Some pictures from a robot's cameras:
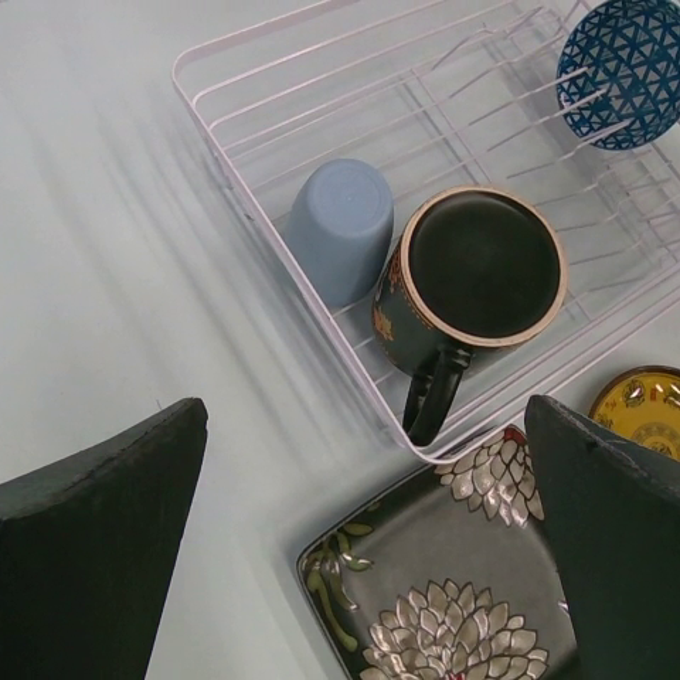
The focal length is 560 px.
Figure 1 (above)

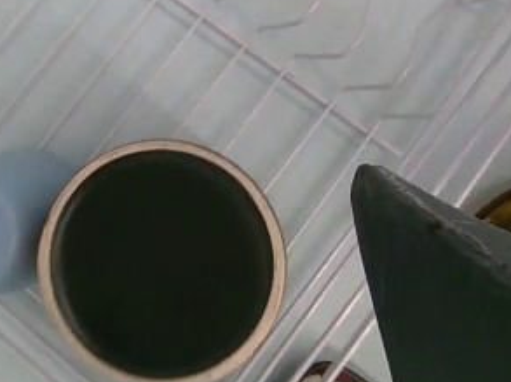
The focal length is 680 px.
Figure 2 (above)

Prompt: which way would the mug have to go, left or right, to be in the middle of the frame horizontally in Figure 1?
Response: left

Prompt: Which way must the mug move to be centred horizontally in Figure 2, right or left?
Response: right

